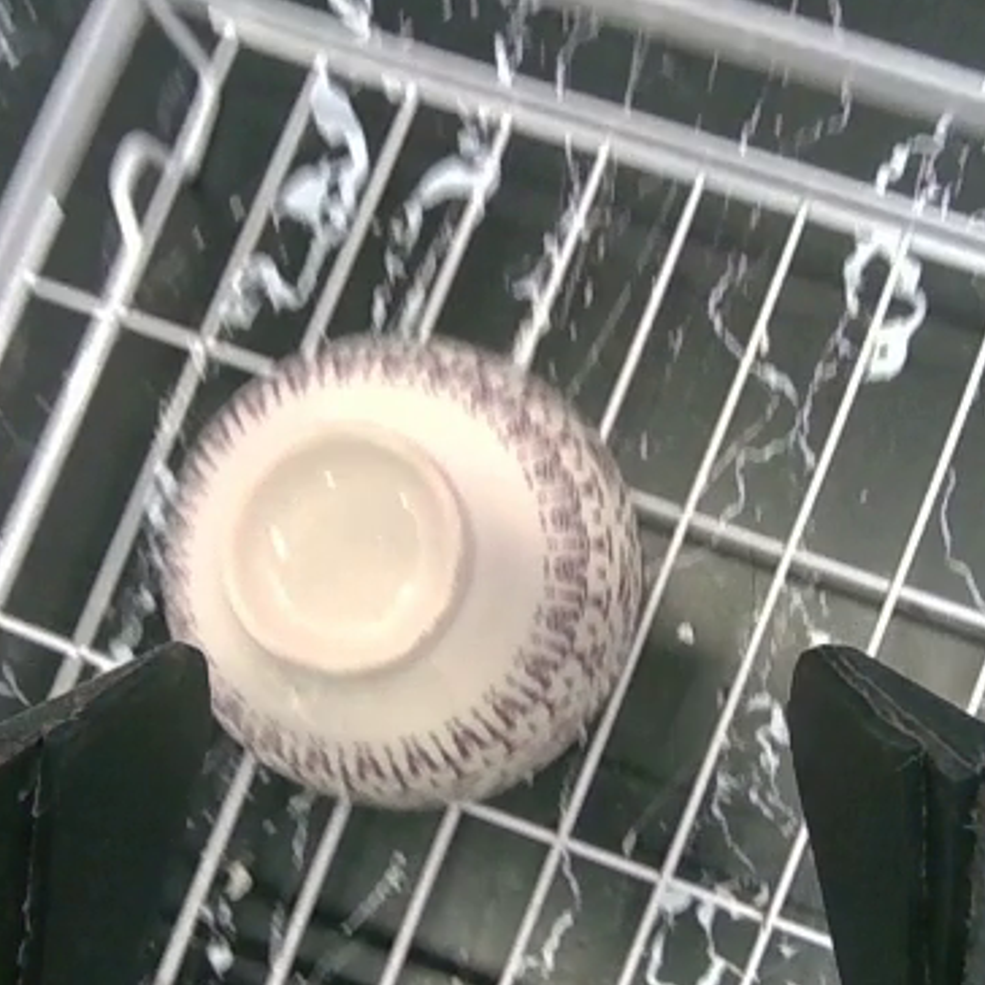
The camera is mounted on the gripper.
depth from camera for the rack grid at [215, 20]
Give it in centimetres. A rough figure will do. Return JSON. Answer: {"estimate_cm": 28}
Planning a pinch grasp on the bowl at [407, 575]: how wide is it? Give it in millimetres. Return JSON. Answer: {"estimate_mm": 104}
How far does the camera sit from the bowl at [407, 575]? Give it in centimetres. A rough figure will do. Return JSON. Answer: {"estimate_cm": 20}
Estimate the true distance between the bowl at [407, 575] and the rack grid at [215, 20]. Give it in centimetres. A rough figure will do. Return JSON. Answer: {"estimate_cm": 17}
